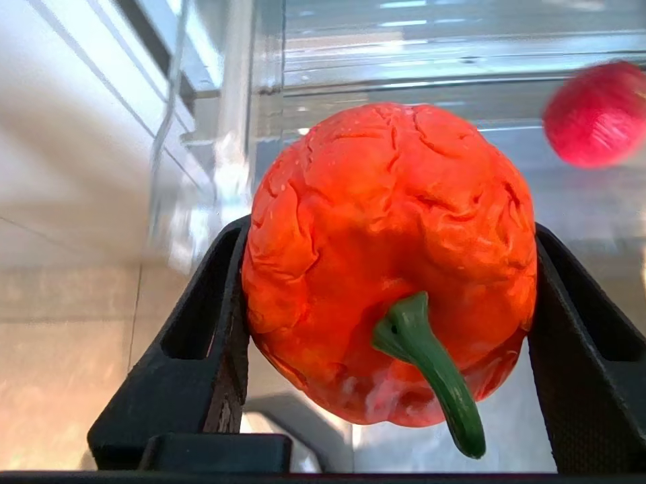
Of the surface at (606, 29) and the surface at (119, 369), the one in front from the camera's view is the surface at (606, 29).
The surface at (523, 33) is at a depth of 42.3 centimetres.
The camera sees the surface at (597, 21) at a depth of 40.6 centimetres.
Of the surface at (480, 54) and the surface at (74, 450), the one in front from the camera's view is the surface at (480, 54).
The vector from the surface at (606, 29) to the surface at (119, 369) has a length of 129.0 centimetres.
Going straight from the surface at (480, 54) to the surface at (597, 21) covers 11.4 centimetres.
